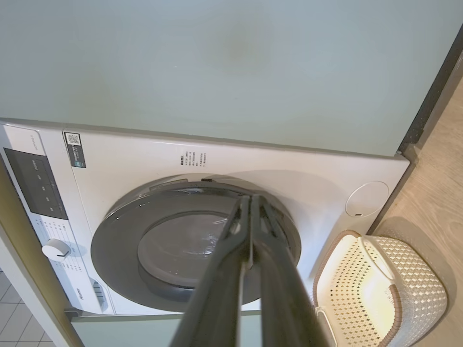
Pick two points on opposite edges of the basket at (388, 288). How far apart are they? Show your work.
Real size ~ 31.6 cm
Opposite edges: (313, 288), (443, 288)
Size in pixels = 443 - 313 = 130 px
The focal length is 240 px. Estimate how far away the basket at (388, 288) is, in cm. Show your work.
Depth = focal length * real size / size in pixels = 240 * 31.6 / 130 = 58.3 cm
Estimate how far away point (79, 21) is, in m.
0.304
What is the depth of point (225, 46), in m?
0.351
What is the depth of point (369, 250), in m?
0.471
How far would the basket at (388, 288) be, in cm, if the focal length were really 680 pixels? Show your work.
Depth = focal length * real size / size in pixels = 680 * 31.6 / 130 = 165.3 cm
